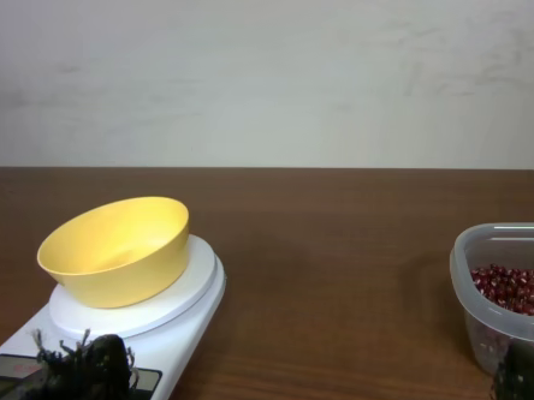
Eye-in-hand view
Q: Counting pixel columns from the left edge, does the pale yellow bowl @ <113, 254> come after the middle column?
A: no
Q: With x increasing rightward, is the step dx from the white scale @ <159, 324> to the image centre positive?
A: yes
